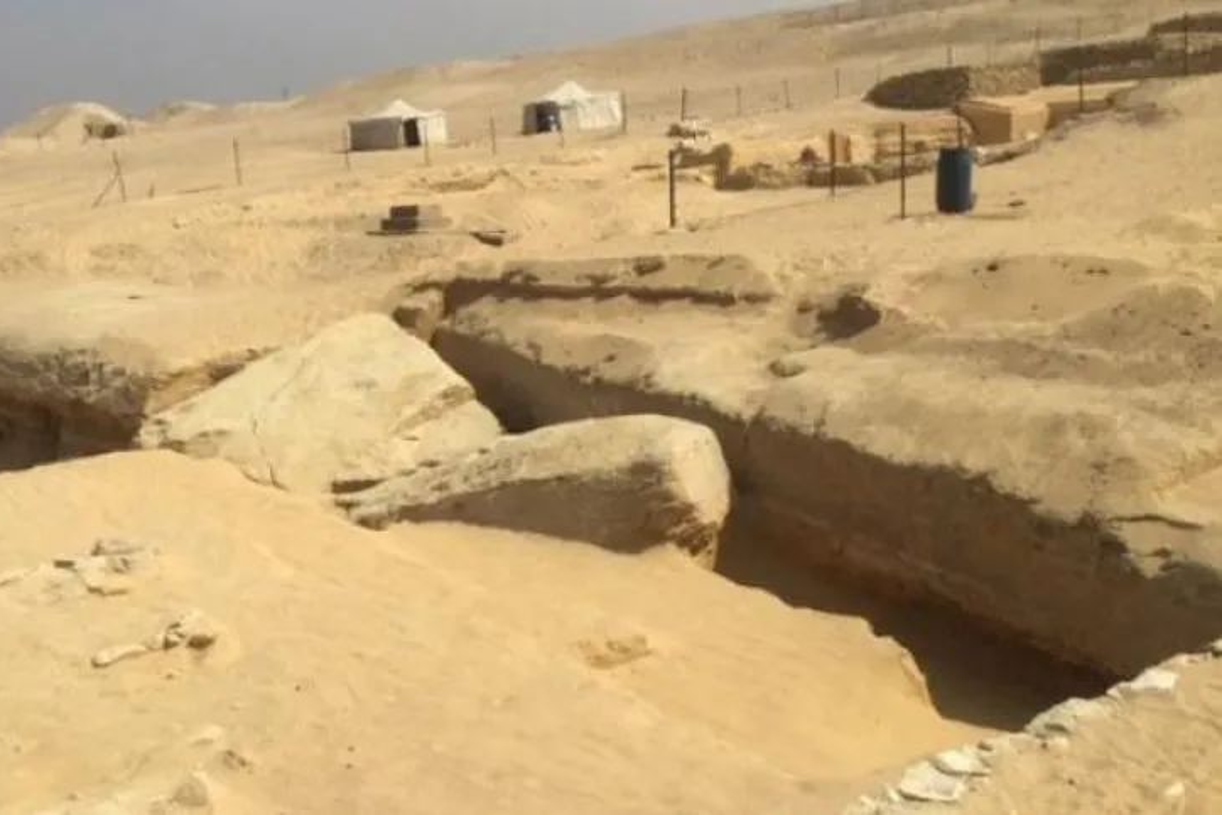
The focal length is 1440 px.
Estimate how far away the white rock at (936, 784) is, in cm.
446.9
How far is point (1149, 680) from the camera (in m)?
4.963
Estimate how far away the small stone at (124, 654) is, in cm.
650.0
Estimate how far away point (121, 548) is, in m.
7.986
